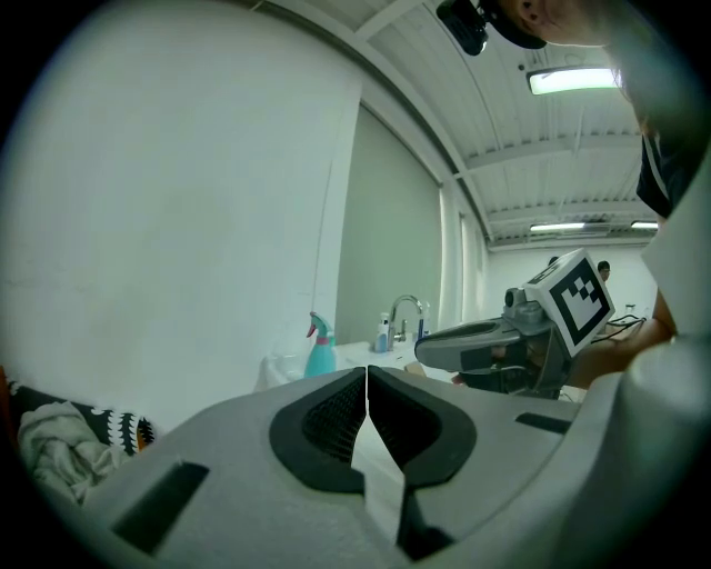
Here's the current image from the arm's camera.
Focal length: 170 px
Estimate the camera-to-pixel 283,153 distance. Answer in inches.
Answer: 18.6
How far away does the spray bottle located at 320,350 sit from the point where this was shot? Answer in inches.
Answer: 14.9
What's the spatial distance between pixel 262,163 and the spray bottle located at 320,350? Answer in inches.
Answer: 23.3
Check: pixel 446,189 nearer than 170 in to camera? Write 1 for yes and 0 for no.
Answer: 1
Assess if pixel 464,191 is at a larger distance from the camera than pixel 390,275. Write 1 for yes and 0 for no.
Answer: 1
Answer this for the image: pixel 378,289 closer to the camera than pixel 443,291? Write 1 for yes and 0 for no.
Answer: 1
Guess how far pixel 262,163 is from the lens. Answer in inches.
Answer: 16.9
